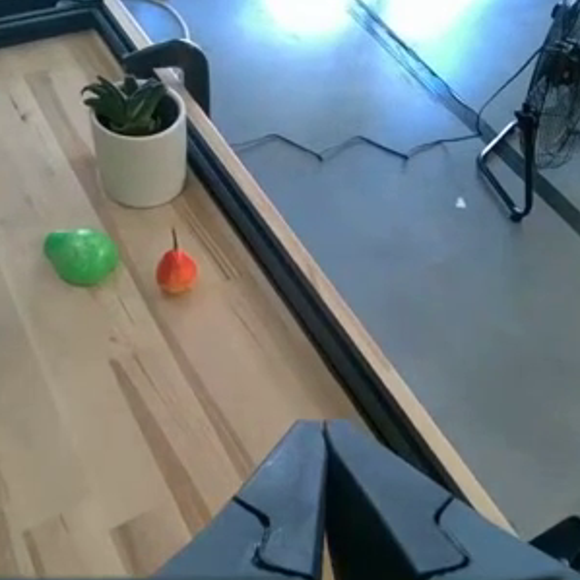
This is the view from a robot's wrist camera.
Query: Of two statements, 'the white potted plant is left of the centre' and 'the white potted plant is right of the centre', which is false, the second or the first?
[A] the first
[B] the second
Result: [B] the second
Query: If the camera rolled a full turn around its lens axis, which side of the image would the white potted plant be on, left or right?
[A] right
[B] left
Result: [B] left
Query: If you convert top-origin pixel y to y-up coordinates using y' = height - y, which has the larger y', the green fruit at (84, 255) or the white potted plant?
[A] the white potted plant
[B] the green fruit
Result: [A] the white potted plant
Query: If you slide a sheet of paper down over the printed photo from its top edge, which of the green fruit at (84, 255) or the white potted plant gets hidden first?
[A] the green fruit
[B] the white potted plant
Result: [B] the white potted plant
